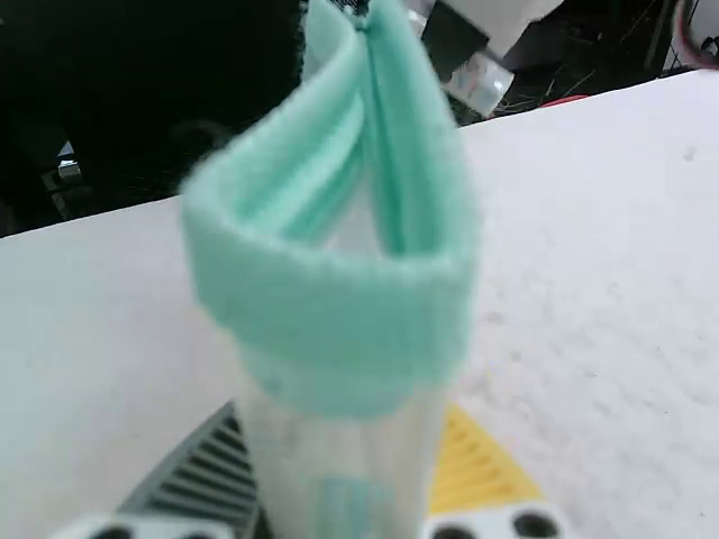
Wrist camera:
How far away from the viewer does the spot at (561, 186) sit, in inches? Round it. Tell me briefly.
Roughly 18 inches.

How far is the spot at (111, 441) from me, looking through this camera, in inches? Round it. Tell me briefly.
It's about 11 inches away.

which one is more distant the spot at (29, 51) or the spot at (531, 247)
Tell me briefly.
The spot at (29, 51) is more distant.

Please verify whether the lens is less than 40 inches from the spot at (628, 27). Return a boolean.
False

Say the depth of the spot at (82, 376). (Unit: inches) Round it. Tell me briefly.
Roughly 12 inches.

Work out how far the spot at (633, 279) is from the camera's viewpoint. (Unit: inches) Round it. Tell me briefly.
The camera is 14 inches from the spot at (633, 279).

